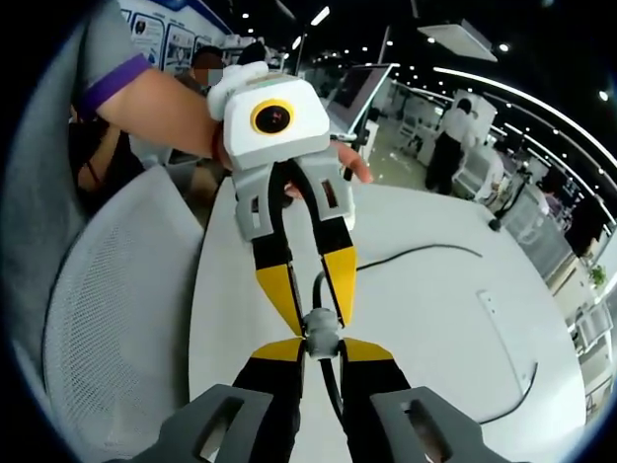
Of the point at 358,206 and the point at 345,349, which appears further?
the point at 358,206

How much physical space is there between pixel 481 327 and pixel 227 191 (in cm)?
66.3

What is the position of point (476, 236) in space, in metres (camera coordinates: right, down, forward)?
(0.574, 0.011, 0.550)

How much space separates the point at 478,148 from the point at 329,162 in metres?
3.09

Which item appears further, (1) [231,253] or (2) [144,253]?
(1) [231,253]

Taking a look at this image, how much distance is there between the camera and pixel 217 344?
0.23 m

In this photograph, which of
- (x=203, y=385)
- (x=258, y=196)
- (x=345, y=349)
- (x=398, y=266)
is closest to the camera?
(x=345, y=349)

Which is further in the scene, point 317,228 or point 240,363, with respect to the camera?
point 240,363

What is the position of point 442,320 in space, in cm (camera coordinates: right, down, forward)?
(24.4, 16.0, 29.9)

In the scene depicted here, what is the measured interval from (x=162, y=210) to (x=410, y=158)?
4.52m

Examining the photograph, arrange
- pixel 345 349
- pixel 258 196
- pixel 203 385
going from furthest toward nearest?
pixel 203 385 → pixel 258 196 → pixel 345 349

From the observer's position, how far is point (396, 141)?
417.7cm

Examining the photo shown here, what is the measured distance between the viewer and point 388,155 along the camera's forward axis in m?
3.61

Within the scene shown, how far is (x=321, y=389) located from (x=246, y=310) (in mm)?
150

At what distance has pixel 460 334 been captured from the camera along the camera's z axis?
27.6 cm

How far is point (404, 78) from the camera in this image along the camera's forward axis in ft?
12.12

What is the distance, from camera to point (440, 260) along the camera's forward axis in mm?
425

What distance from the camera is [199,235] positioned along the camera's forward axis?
0.36 m

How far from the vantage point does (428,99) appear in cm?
352.5

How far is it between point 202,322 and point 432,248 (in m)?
0.51

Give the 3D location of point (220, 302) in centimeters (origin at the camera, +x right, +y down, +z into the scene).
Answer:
(-12.9, 10.3, 27.5)

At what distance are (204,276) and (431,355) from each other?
386 mm

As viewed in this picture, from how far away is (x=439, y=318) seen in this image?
0.991ft
